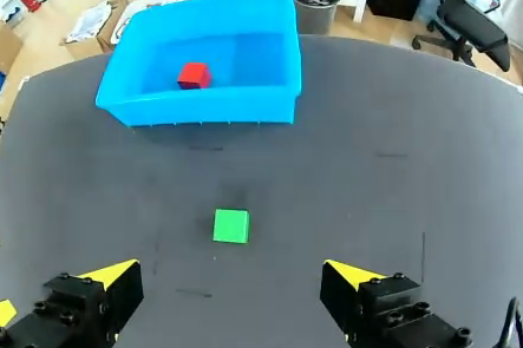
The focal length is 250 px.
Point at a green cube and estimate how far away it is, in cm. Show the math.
Position in the image: (230, 223)
Endpoints: (213, 224), (248, 227)
Size in pixels = √((248 − 213)² + (227 − 224)²) = 35 px
Physical size ≈ 3.1 cm
Distance from the camera = focal length × physical size / size in pixels = 250 × 3.1 / 35 = 22.1 cm
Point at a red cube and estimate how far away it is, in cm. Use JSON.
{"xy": [194, 76], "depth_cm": 27.5}
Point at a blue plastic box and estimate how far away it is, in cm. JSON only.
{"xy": [241, 34], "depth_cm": 31.7}
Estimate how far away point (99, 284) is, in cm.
6.7
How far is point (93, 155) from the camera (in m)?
0.31
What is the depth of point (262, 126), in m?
0.28
